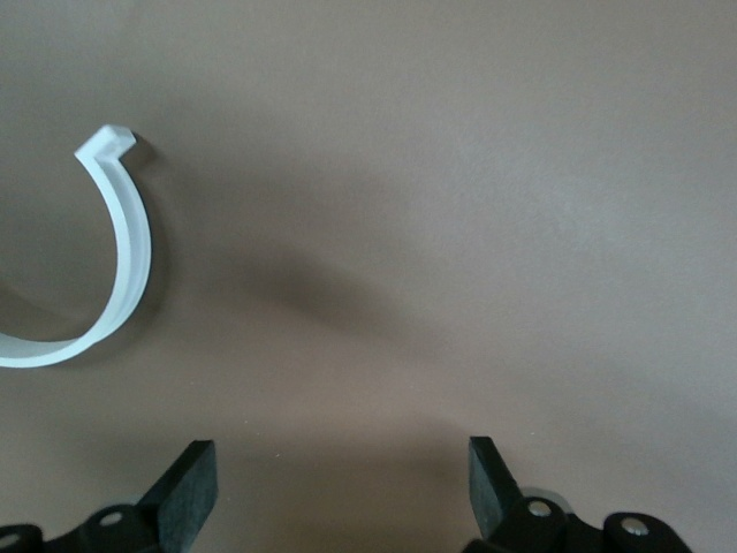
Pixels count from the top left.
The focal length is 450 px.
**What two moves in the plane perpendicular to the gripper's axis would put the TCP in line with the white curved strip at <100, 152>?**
In the tool frame, pointing the fingers straight at the white curved strip at <100, 152> calls for a shift of 5.6 inches to the left and 5.0 inches up.

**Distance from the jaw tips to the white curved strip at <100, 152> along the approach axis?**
I'd say 3.7 inches.

